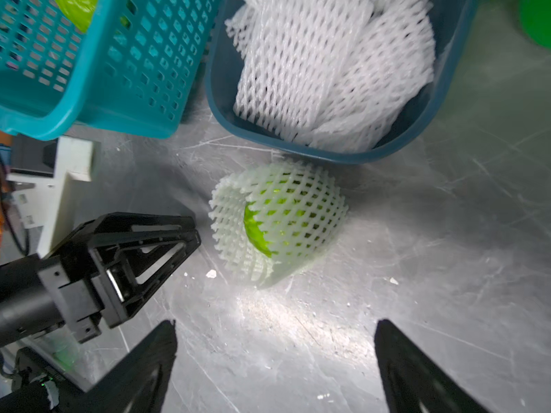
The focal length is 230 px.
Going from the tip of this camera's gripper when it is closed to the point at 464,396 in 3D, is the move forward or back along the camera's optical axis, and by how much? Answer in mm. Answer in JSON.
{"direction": "back", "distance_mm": 33}

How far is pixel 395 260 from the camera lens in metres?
0.190

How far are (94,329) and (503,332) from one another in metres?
0.292

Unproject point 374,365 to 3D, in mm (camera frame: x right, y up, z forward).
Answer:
(81, -122, 195)

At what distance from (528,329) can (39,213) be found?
0.358 metres

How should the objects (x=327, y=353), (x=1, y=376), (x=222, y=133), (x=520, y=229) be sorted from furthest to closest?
1. (x=1, y=376)
2. (x=222, y=133)
3. (x=327, y=353)
4. (x=520, y=229)

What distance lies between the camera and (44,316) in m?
0.172

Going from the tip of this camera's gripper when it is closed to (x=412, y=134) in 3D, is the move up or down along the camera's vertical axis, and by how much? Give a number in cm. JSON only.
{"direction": "up", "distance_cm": 8.5}

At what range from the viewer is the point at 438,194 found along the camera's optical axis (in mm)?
180

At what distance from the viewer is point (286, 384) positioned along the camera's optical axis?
22.2cm

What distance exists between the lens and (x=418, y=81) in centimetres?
14.7

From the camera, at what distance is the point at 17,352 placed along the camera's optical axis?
14.96 inches

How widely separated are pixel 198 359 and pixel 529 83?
1.204 ft

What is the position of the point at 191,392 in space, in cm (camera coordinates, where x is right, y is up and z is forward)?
(-9.4, -19.5, 26.1)

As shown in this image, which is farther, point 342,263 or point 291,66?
point 342,263

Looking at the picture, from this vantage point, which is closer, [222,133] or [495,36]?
[495,36]

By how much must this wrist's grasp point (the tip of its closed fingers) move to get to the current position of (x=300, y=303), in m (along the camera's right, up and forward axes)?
(0.025, -0.035, 0.122)

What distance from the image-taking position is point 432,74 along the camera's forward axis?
14.2 cm

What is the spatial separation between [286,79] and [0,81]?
0.326 m

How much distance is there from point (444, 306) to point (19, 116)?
1.091 feet

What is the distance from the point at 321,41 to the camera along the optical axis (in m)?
0.156

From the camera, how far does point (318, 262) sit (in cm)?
21.2

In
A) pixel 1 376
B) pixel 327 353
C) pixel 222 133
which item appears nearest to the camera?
pixel 327 353

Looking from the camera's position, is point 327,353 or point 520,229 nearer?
point 520,229

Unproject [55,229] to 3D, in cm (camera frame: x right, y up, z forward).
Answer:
(-16.4, -1.6, 16.7)

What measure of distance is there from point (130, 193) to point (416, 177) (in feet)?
1.084

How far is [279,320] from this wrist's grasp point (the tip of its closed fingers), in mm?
140
